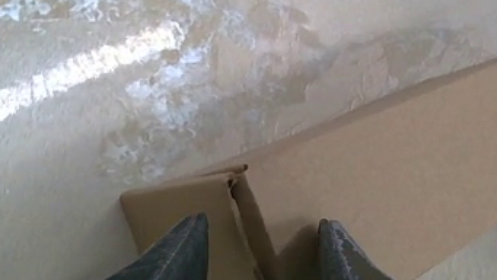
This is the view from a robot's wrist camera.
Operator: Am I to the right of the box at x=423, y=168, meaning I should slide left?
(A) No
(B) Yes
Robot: (A) No
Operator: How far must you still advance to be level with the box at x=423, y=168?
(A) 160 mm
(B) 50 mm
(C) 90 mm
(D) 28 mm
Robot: (D) 28 mm
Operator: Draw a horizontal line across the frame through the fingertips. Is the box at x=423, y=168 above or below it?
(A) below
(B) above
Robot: (B) above
